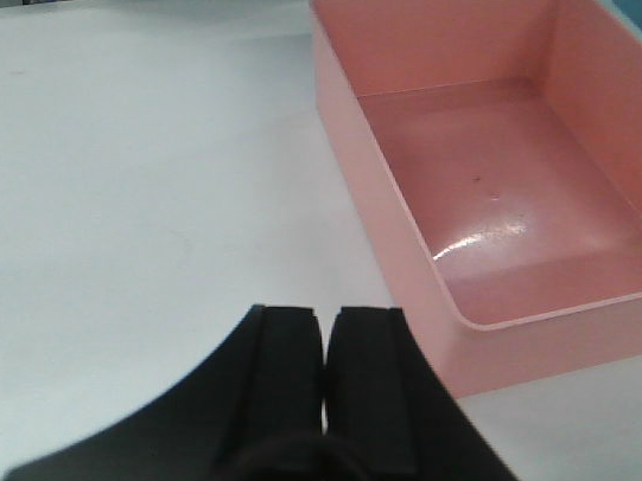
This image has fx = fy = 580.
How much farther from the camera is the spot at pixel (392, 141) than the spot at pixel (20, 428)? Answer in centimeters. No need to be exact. 17
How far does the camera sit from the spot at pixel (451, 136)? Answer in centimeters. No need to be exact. 52
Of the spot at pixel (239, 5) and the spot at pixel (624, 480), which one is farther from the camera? spot at pixel (239, 5)
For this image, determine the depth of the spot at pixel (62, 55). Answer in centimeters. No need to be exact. 57
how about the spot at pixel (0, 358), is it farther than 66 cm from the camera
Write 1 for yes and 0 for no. 0
